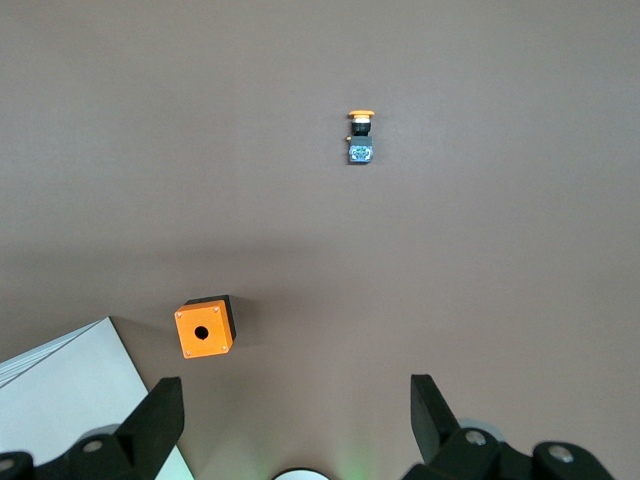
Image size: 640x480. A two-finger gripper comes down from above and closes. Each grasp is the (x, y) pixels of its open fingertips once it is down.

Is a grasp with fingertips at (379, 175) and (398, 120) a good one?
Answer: No

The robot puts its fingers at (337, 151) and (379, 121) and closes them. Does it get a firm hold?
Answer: Yes

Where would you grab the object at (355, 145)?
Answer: [[342, 137], [376, 137]]

